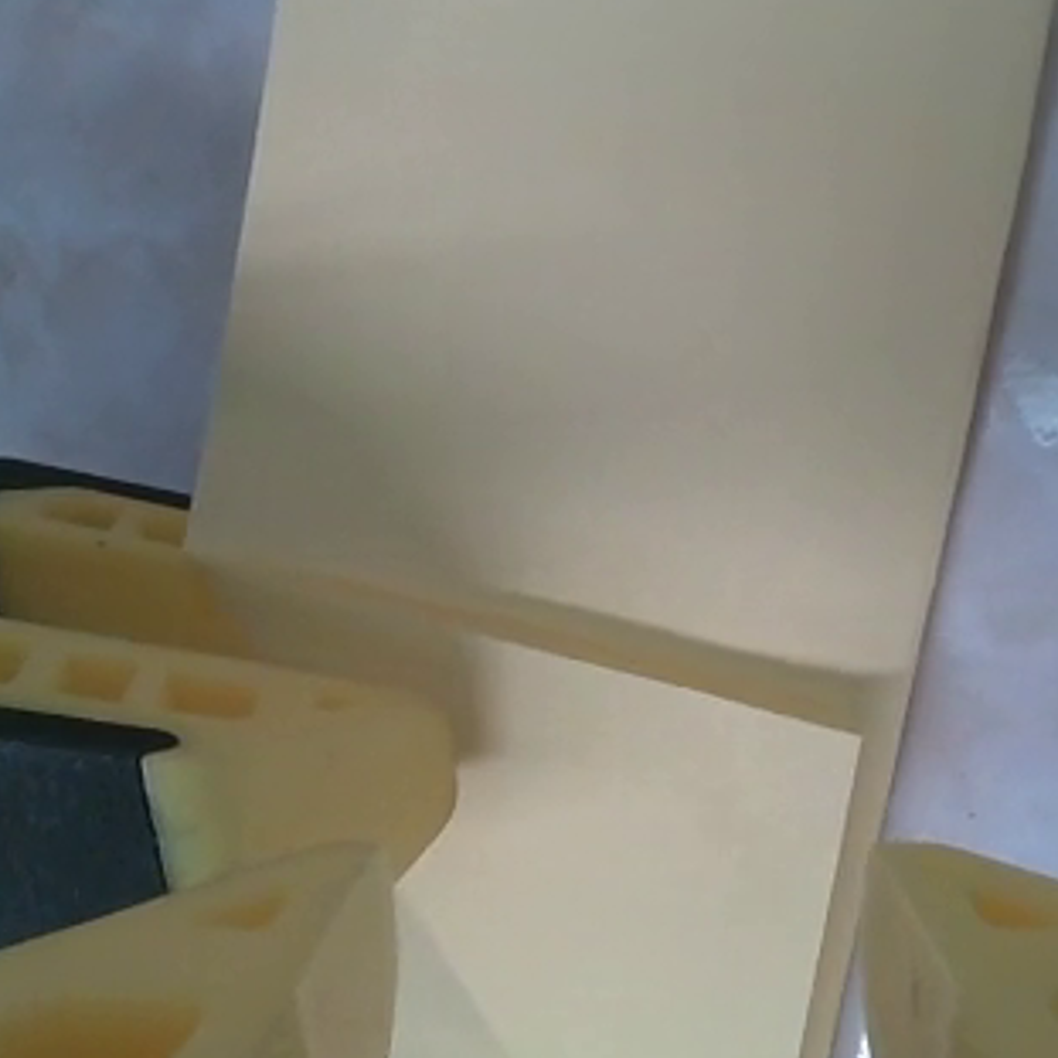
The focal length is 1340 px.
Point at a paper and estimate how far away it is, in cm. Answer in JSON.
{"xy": [648, 117], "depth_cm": 15.2}
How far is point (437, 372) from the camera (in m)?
0.158
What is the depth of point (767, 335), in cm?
15.2
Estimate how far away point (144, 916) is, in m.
0.078
